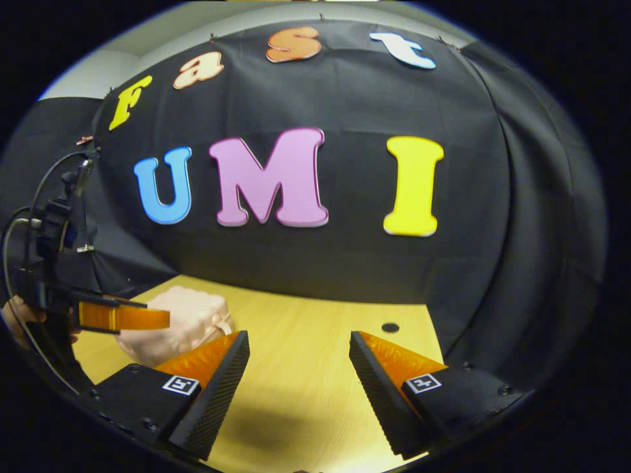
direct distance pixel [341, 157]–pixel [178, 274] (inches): 36.4
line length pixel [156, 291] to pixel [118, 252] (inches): 10.9
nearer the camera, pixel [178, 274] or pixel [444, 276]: pixel [444, 276]
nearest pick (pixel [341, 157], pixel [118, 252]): pixel [341, 157]
